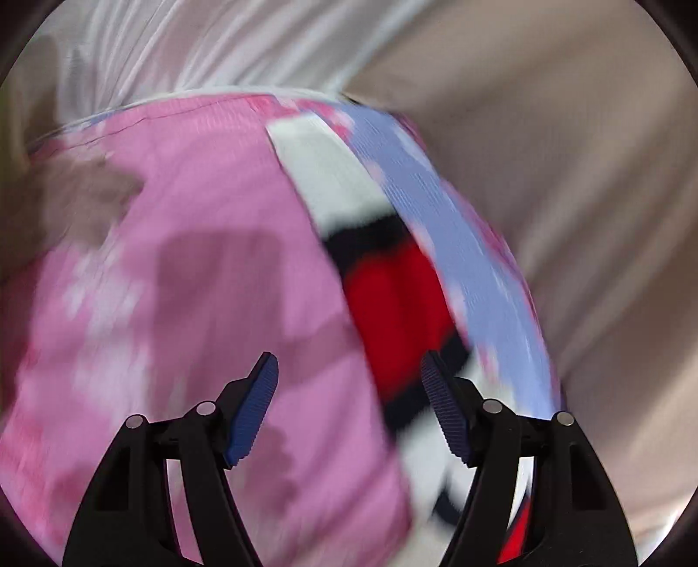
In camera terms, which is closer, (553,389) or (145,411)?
(145,411)

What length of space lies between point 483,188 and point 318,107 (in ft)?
1.160

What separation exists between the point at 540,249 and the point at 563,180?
0.156 metres

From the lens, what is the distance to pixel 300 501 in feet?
0.442

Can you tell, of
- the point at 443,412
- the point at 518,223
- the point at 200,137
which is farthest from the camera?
the point at 518,223

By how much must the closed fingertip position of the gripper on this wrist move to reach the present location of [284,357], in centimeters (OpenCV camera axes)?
(-4.4, 1.4, 4.3)

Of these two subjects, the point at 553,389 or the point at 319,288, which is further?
the point at 553,389

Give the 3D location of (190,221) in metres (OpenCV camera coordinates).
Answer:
(-0.114, -0.046, 0.165)

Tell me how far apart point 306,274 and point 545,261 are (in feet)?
1.627

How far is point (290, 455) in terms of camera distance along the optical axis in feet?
0.484

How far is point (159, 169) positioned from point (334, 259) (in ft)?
0.573

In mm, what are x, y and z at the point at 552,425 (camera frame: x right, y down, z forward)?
(70, 48, 62)

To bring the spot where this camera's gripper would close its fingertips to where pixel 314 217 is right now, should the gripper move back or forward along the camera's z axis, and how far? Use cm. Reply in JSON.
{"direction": "forward", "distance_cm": 10.5}

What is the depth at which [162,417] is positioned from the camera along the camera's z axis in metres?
0.115

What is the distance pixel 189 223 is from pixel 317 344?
13.0 cm

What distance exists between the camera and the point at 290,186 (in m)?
0.241

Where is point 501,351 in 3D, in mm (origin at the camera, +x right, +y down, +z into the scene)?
(228, 99, 344)

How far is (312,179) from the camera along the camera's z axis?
252 mm

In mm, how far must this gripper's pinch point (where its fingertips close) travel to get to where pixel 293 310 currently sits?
76

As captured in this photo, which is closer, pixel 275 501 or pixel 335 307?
pixel 275 501

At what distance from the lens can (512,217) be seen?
0.453 m

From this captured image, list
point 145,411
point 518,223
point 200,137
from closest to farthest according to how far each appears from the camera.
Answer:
point 145,411
point 200,137
point 518,223

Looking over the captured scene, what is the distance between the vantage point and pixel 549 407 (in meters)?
0.404

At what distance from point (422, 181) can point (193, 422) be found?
0.398m

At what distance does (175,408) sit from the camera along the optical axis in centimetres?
12.1

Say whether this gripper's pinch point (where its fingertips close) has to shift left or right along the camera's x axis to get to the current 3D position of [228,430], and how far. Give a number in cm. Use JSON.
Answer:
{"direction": "left", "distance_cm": 3.6}

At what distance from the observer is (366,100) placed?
0.381 meters
